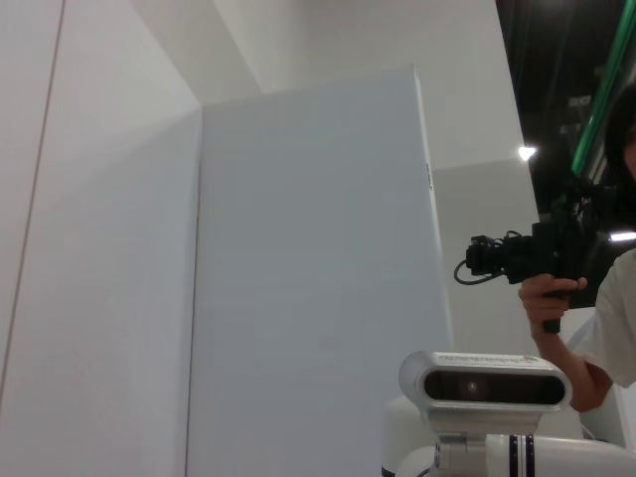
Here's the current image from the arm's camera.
Could you figure out which of pixel column 258, row 459 and pixel column 194, row 191 is farther away? Pixel column 194, row 191.
Order pixel column 269, row 357 and pixel column 471, row 221 by distance to the camera: which is closest? Pixel column 269, row 357.
Tell me the distance between the camera and pixel column 259, row 355. Use m. 0.886 m.
Camera distance of pixel column 352, row 305 (m)? 0.876 m.
Checking: how far is pixel column 132, row 21 from my camera right now (m)? 0.878 m.
Between pixel column 352, row 305 and pixel column 194, row 191, what's the distance (m)? 0.342 m.
